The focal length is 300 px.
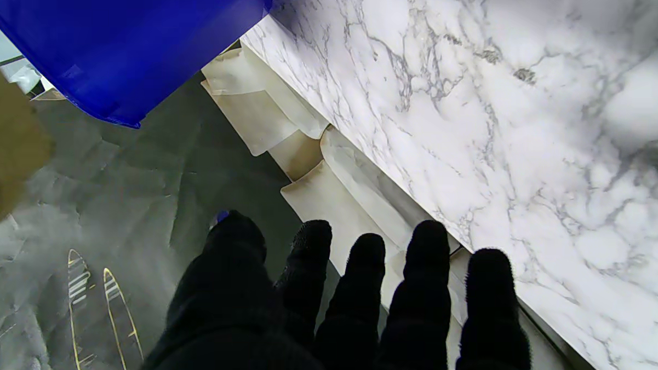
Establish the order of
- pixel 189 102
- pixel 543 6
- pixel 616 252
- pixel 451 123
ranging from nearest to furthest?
pixel 543 6 → pixel 616 252 → pixel 451 123 → pixel 189 102

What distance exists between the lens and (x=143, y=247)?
0.718 meters

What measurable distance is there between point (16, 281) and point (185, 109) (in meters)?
0.609

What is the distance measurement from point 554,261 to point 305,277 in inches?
10.21

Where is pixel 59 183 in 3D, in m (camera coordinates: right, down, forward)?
(-0.751, -0.003, 0.830)

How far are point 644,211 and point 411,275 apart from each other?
0.519 ft

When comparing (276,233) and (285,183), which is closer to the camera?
(276,233)

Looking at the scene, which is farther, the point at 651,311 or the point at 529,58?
the point at 651,311

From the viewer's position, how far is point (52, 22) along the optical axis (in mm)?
257

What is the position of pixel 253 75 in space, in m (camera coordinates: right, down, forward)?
(-0.222, -0.319, 0.899)

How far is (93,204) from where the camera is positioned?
78.7 cm

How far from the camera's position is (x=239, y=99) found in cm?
89.4

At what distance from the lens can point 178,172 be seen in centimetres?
79.4

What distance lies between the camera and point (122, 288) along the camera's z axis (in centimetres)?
68.4

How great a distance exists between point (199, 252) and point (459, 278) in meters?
0.587

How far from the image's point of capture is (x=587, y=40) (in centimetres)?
14.2

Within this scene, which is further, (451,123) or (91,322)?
(91,322)

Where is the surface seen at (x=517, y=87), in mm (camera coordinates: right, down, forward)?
(118, -61, 189)

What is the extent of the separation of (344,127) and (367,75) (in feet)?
0.553

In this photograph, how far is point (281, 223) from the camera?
73.9cm

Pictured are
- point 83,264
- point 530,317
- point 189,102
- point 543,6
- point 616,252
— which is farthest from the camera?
point 189,102

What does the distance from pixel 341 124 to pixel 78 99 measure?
33.9cm

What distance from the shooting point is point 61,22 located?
259 millimetres
